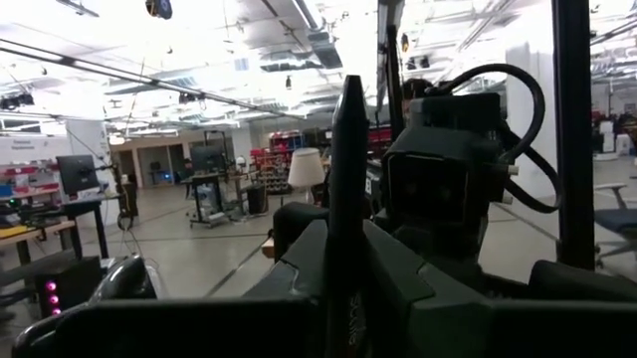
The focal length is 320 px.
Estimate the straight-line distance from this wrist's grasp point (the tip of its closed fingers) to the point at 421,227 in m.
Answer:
0.094

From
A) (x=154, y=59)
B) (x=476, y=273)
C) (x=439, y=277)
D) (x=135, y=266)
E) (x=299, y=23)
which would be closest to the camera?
(x=439, y=277)

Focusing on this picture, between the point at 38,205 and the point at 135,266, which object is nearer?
the point at 135,266

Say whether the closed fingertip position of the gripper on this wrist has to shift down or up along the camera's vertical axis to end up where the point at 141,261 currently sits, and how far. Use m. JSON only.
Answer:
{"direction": "down", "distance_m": 0.087}

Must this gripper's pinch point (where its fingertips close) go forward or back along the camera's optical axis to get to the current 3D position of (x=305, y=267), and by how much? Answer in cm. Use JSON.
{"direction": "back", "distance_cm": 3.8}

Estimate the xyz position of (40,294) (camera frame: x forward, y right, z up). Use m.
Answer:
(2.829, -2.488, -1.005)

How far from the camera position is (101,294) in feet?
1.337

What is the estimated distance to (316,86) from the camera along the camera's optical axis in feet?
19.156

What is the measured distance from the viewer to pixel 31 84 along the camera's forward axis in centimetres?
502.9

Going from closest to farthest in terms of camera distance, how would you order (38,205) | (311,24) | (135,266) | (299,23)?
(135,266), (38,205), (311,24), (299,23)

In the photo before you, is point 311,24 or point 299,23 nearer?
point 311,24

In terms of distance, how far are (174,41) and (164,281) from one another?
3318mm

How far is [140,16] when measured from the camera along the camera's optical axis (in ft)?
12.587

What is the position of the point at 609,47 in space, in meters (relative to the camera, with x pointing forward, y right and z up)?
(4.609, 4.173, 1.944)

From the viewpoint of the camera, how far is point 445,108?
231mm

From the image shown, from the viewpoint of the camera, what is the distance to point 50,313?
2847 millimetres

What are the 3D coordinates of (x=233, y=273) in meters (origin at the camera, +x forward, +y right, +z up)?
(3.685, -0.999, -1.057)

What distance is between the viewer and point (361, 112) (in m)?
0.085

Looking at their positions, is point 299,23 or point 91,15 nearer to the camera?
point 91,15

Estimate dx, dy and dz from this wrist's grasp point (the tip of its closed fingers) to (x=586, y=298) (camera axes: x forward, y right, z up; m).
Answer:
(0.023, 0.101, -0.030)

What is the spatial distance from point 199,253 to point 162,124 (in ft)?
8.710

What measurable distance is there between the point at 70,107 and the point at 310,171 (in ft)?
17.218

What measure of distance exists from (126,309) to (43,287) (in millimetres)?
3817

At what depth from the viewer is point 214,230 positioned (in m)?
5.545

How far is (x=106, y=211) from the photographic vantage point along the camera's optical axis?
4534 millimetres

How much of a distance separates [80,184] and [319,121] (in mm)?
3809

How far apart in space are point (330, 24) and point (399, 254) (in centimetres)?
490.4
